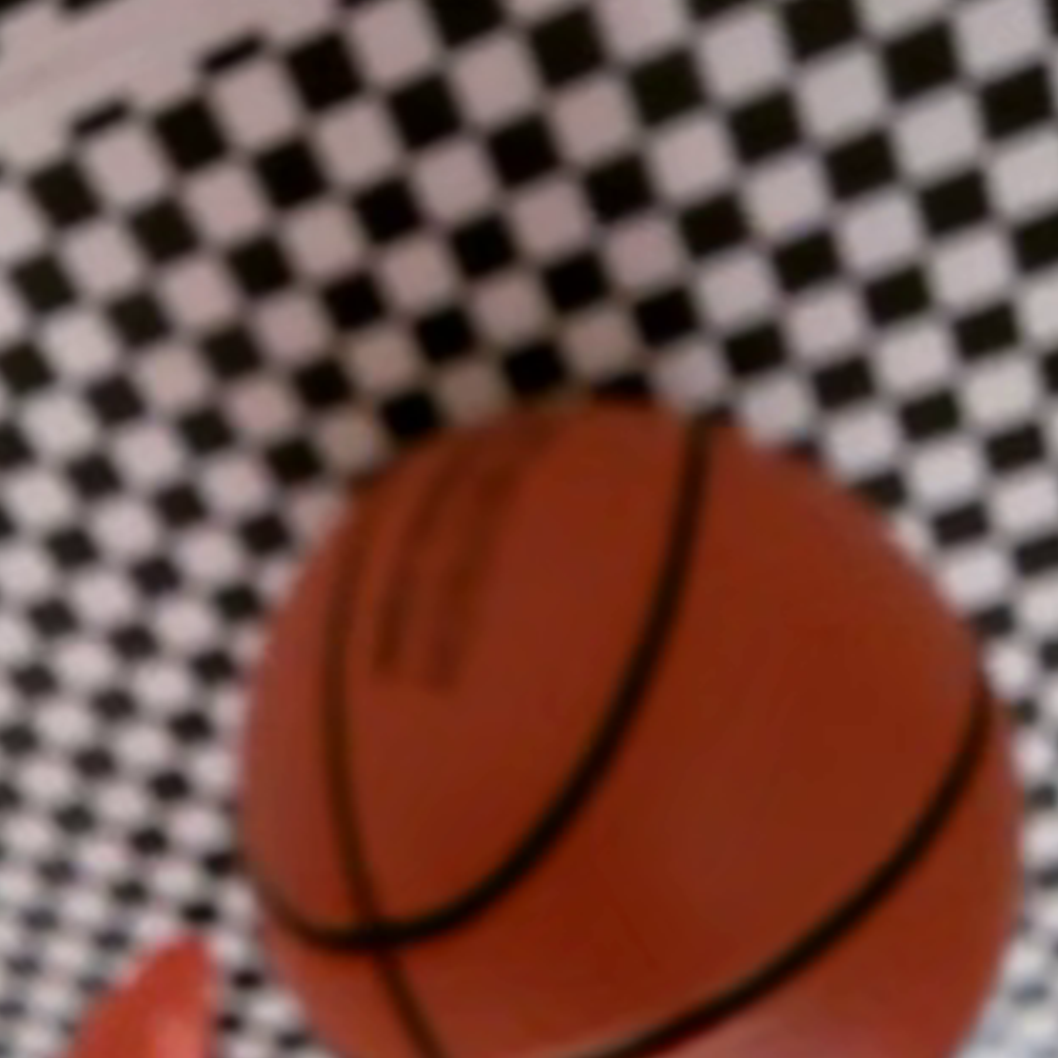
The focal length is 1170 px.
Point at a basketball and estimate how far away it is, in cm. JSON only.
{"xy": [632, 805], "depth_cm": 6.6}
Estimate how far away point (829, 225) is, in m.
0.10
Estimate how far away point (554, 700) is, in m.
0.07
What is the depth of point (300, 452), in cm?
11.8
